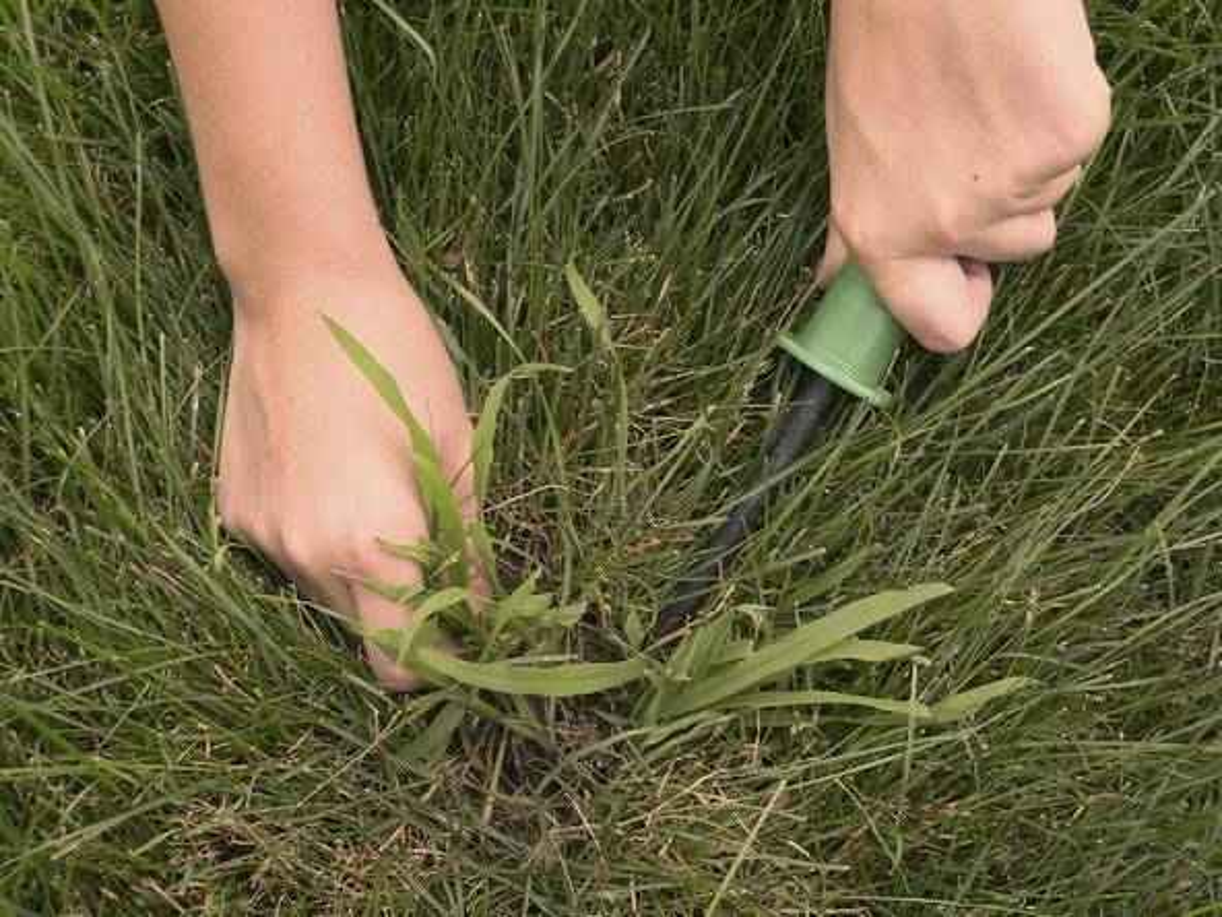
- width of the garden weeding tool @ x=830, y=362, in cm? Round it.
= 3
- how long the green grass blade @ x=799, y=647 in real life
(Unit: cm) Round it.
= 10
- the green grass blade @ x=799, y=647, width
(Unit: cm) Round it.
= 1
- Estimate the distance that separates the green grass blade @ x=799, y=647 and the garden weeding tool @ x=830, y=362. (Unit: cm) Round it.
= 12
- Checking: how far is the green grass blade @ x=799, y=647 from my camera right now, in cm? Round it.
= 63
